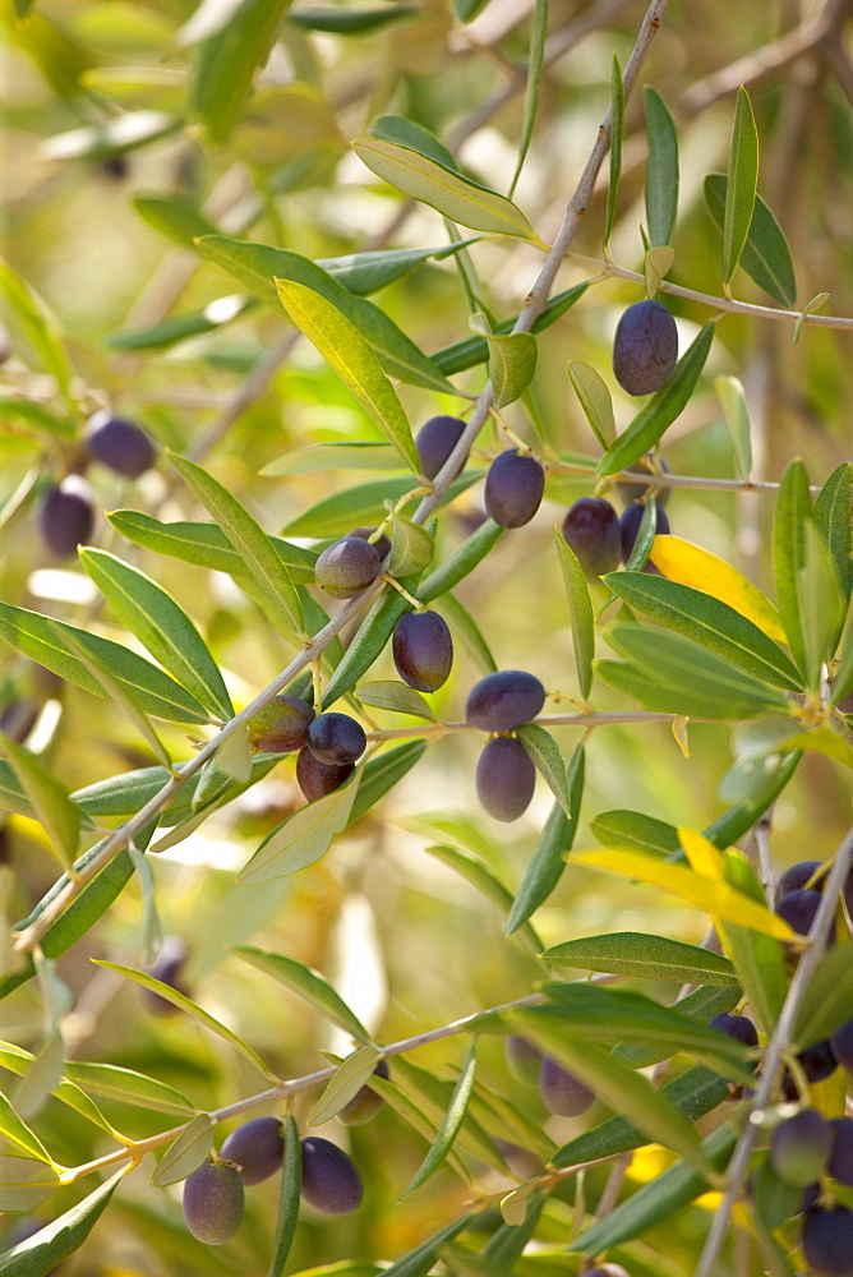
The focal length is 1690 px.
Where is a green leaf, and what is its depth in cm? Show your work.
Position in the image: (332, 291)
Endpoints: (207, 235), (455, 391)
Apparent span = √((455 - 207)² + (391 - 235)²) = 293 px
Actual span ≈ 6.2 cm
Depth = focal length × actual span / apparent span = 1690 × 6.2 / 293 = 35.8 cm
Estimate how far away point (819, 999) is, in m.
0.290
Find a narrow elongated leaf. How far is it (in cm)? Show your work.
Position in the image: (708, 623)
Endpoints: (611, 572), (800, 680)
Apparent span = √((800 - 611)² + (680 - 572)²) = 218 px
Actual span ≈ 4.1 cm
Depth = focal length × actual span / apparent span = 1690 × 4.1 / 218 = 31.8 cm
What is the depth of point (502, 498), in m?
0.336
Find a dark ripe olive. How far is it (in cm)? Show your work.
Position in the image: (645, 347)
Endpoints: (639, 393), (651, 302)
Apparent span = √((651 - 639)² + (393 - 302)²) = 92 px
Actual span ≈ 1.9 cm
Depth = focal length × actual span / apparent span = 1690 × 1.9 / 92 = 34.9 cm
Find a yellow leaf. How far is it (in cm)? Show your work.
Position in the image: (690, 889)
Endpoints: (572, 856), (792, 932)
Apparent span = √((792 - 572)² + (932 - 856)²) = 233 px
Actual span ≈ 3.9 cm
Depth = focal length × actual span / apparent span = 1690 × 3.9 / 233 = 28.3 cm
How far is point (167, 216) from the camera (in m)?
0.498
